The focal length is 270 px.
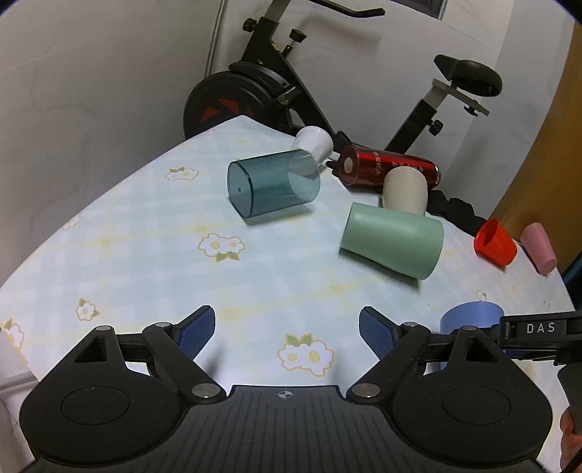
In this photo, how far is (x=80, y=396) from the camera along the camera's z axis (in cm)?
4.5

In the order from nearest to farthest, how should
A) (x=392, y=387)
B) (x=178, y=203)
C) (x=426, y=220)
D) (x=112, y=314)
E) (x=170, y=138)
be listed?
(x=392, y=387), (x=112, y=314), (x=426, y=220), (x=178, y=203), (x=170, y=138)

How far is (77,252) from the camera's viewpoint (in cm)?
21.3

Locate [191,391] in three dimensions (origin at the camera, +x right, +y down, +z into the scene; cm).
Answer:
(-2.4, 3.7, 5.9)

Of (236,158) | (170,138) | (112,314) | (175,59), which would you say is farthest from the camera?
(170,138)

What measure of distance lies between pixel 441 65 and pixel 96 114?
101.7 cm

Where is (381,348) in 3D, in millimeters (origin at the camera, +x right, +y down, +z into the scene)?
(43, 47, 114)

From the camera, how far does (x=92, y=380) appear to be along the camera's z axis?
53 mm

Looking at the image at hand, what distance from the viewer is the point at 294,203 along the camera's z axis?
307 millimetres

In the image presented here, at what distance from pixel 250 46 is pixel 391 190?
2.322 feet

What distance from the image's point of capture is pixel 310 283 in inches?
10.04

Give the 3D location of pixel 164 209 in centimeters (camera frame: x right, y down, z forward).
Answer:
(-13.9, -4.1, 28.2)

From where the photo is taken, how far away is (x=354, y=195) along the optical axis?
0.388 m

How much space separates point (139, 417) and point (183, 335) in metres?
0.059

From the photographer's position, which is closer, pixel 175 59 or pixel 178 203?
pixel 178 203

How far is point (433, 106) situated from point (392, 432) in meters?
0.836

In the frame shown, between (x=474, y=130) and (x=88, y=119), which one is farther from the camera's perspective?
(x=474, y=130)

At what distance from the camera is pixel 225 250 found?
0.261 metres

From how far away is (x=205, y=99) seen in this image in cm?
83.2

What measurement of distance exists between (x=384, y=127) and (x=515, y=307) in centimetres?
85.9

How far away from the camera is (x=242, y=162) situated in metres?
0.272

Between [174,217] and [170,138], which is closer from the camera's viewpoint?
[174,217]

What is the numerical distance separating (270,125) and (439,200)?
1.985ft
